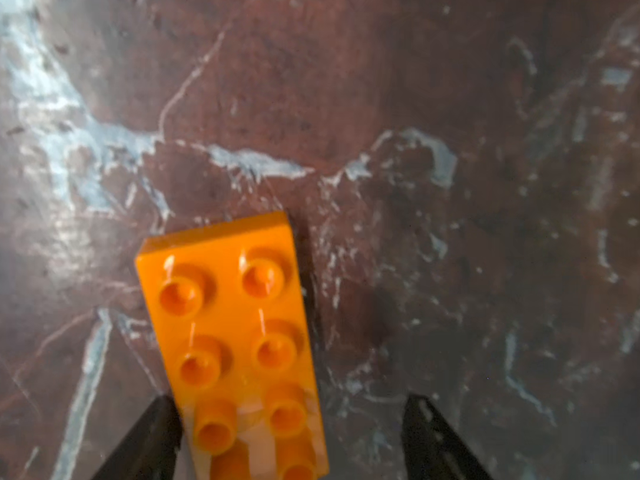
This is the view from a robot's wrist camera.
Q1. how much distance between gripper fingers and the orange brick @ (234, 332)
Tell me briefly.
A1. My estimate: 0.028 m.

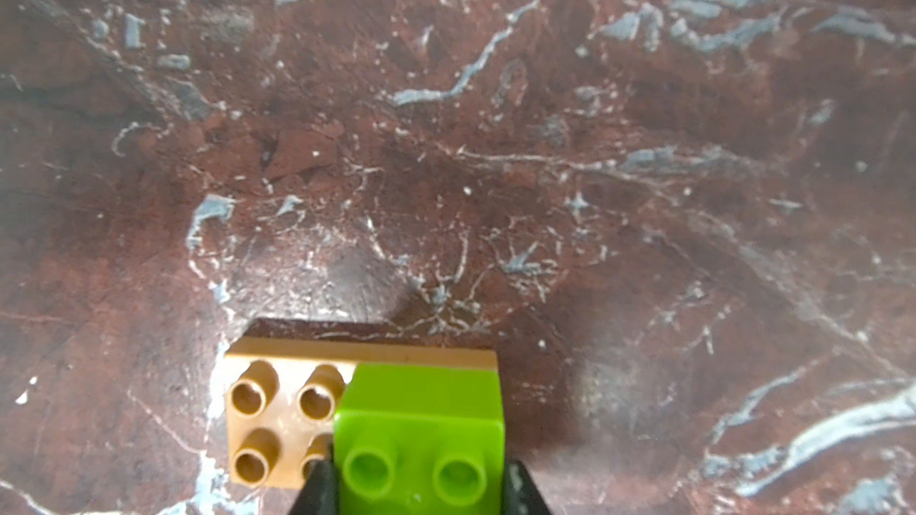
Q2. how much distance between gripper fingers and the small lime green brick @ (420, 418)
Tell me briefly.
A2. My estimate: 0.017 m.

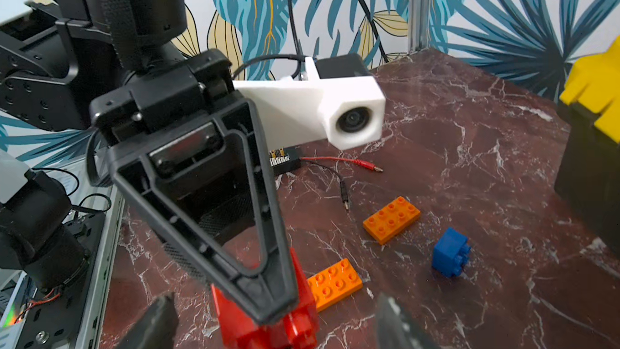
Q3. how much distance between gripper fingers and the red brick @ (267, 339)
Tell me briefly.
A3. My estimate: 0.029 m.

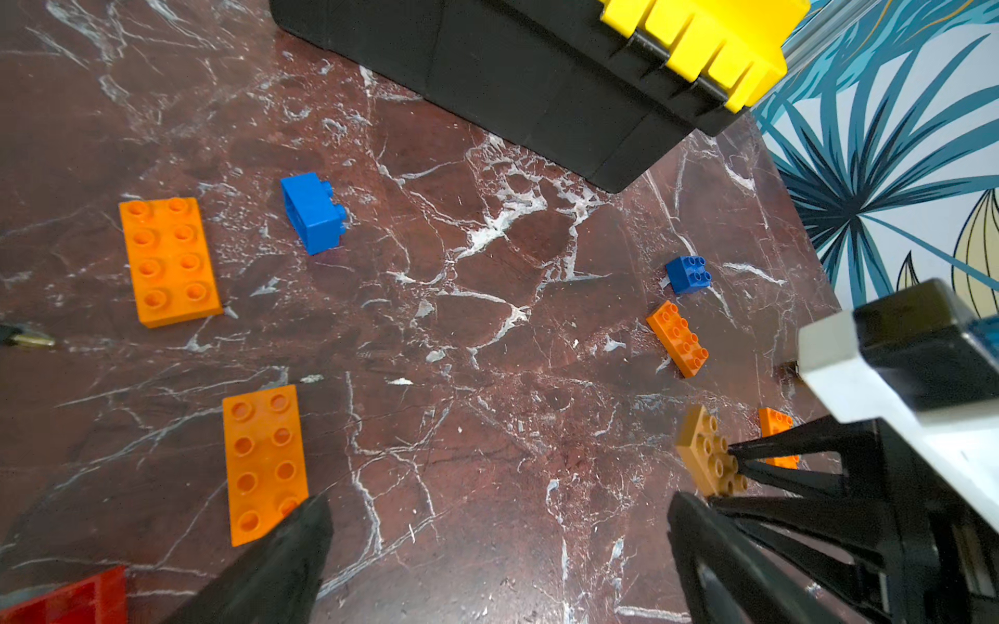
Q4. how much distance between gripper fingers and the long orange brick @ (264, 464)
Tell me briefly.
A4. My estimate: 0.139 m.

